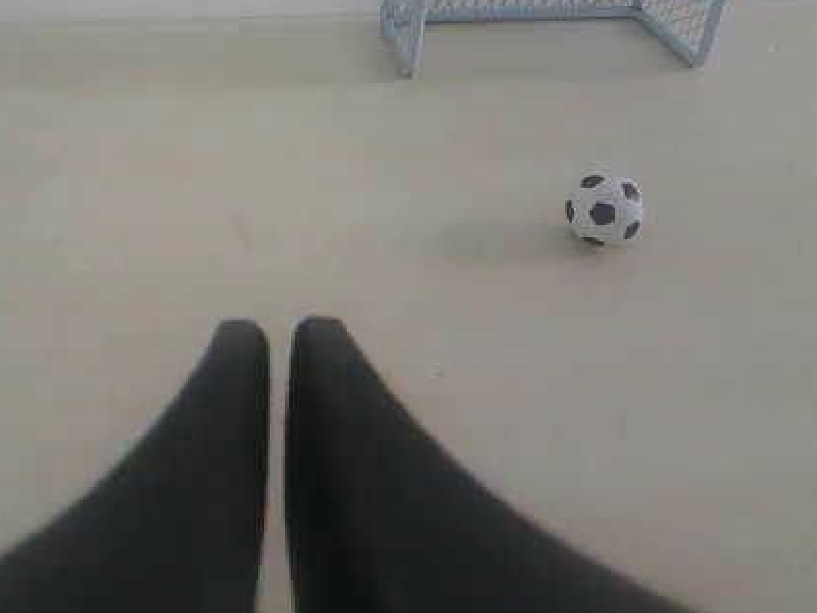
tool tip to the tiny black-and-white soccer ball at (604, 208): 35.8 cm
